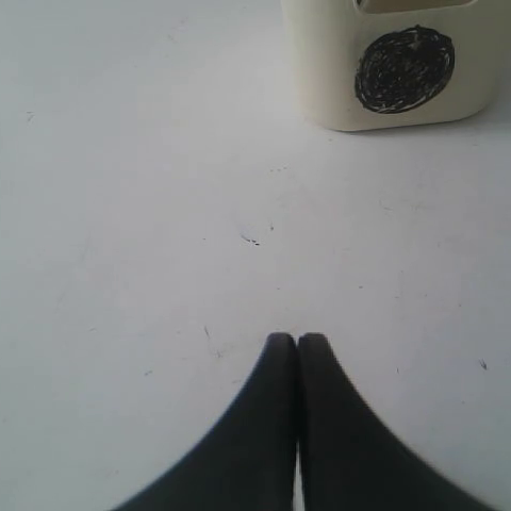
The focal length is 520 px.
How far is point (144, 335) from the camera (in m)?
0.275
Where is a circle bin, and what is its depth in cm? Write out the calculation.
Position in the image: (402, 64)
Opposite edges: (294, 65), (501, 65)
Apparent span = 501 - 294 = 207 px
True span: about 14.5 cm
Distance = focal length * true span / apparent span = 520 * 14.5 / 207 = 36.4 cm
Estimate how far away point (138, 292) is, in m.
0.298
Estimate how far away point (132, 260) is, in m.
0.316
